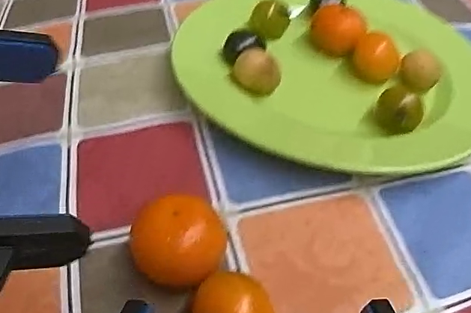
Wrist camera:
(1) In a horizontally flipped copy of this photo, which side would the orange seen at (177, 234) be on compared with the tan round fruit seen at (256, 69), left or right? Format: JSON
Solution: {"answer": "right"}
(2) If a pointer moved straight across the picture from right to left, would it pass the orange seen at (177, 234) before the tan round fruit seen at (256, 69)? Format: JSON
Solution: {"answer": "no"}
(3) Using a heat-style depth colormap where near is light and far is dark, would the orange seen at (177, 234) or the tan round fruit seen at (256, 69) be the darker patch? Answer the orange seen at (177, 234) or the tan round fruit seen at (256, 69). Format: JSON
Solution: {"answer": "the tan round fruit"}
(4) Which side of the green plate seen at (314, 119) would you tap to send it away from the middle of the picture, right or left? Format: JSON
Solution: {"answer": "left"}
